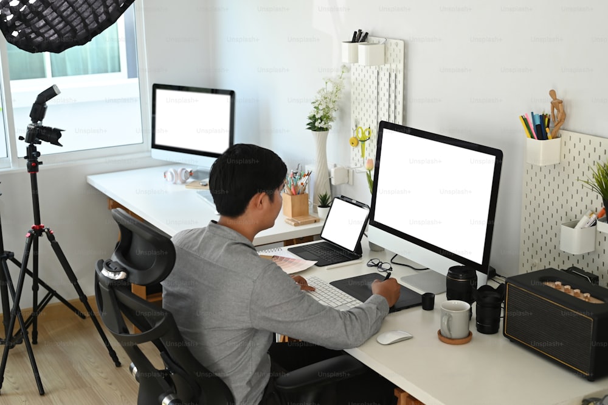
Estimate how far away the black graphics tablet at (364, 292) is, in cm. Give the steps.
Edge pixels: (330, 282), (421, 304)
Physical size ≈ 29.4 cm
Apparent size = √((421 - 330)² + (304 - 282)²) = 94 px
Focal length ≈ 700 px
Distance = focal length · physical size / apparent size = 700 · 29.4 / 94 = 218.9 cm
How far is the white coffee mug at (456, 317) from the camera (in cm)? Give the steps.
Edge pixels: (454, 300), (454, 339)
Physical size ≈ 10.0 cm
Apparent size = 339 - 300 = 39 px
Distance = focal length · physical size / apparent size = 700 · 10.0 / 39 = 179.5 cm
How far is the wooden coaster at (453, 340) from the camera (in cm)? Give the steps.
Edge pixels: (437, 336), (472, 338)
Physical size ≈ 8.9 cm
Apparent size = √((472 - 437)² + (338 - 336)²) = 35 px
Distance = focal length · physical size / apparent size = 700 · 8.9 / 35 = 178.0 cm
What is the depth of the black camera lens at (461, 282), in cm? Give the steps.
Edge pixels: (462, 265), (462, 301)
Physical size ≈ 10.2 cm
Apparent size = 301 - 265 = 36 px
Distance = focal length · physical size / apparent size = 700 · 10.2 / 36 = 198.3 cm
